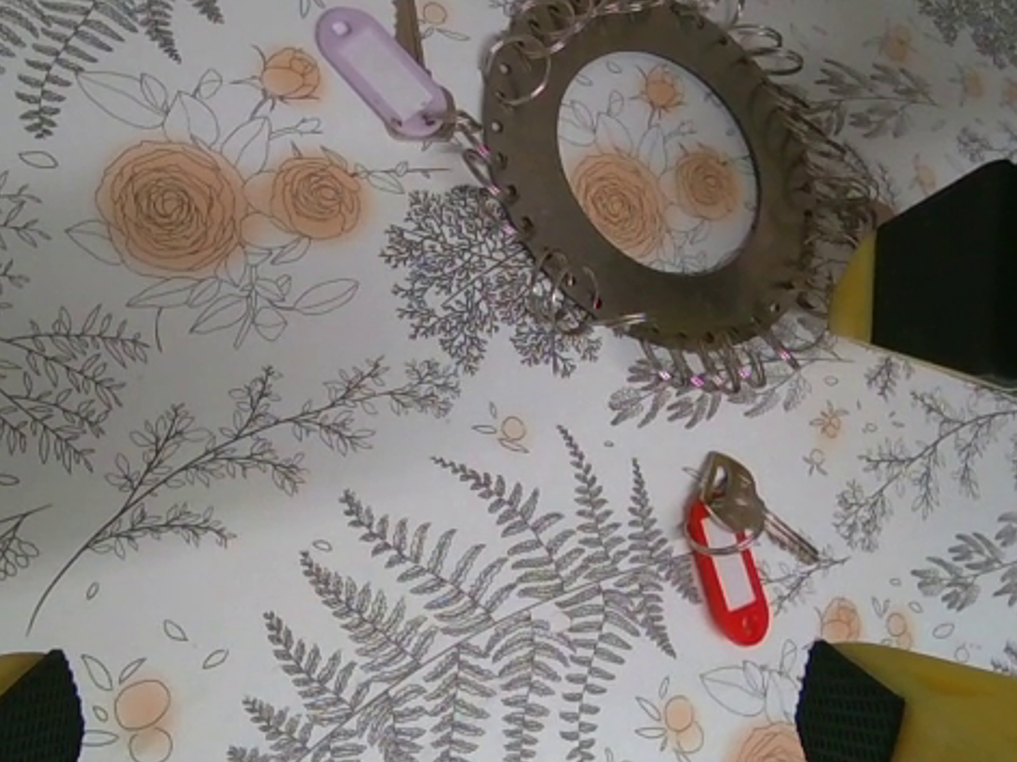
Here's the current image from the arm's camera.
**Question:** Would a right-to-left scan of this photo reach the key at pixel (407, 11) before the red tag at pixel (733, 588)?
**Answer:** no

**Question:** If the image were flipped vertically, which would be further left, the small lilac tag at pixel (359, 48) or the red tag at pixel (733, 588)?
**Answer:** the small lilac tag

